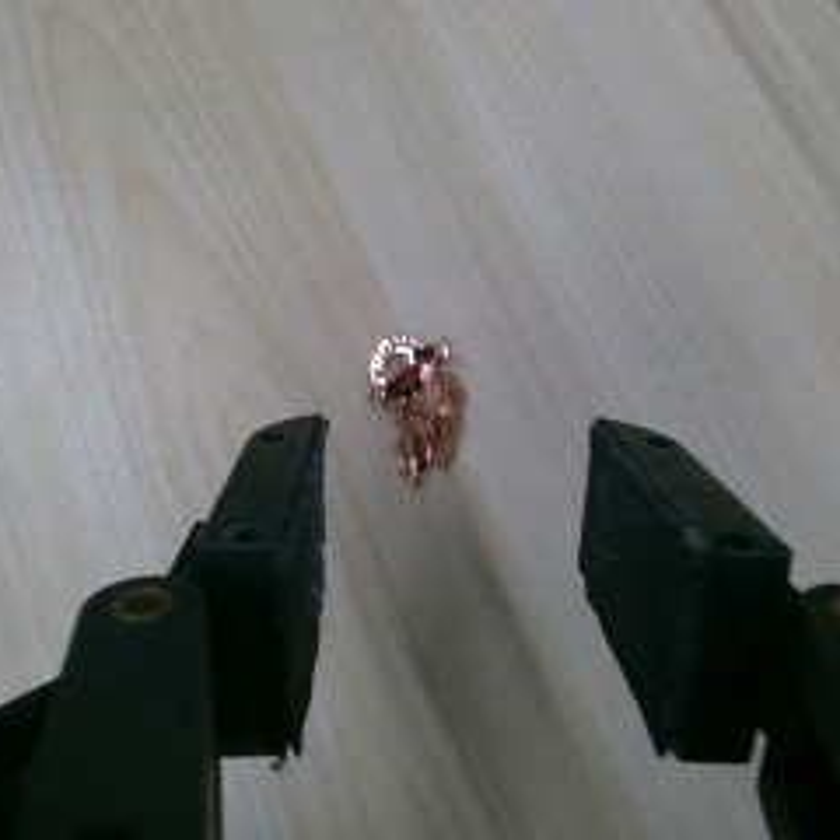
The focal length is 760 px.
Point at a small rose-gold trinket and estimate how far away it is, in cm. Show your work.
Location: (418, 404)
Edges: (402, 337), (437, 468)
Apparent size = √((437 - 402)² + (468 - 337)²) = 136 px
Physical size ≈ 2.6 cm
Depth = focal length × physical size / apparent size = 760 × 2.6 / 136 = 14.5 cm
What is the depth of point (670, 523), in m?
0.075
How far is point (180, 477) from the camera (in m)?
0.143
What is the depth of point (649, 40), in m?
0.157
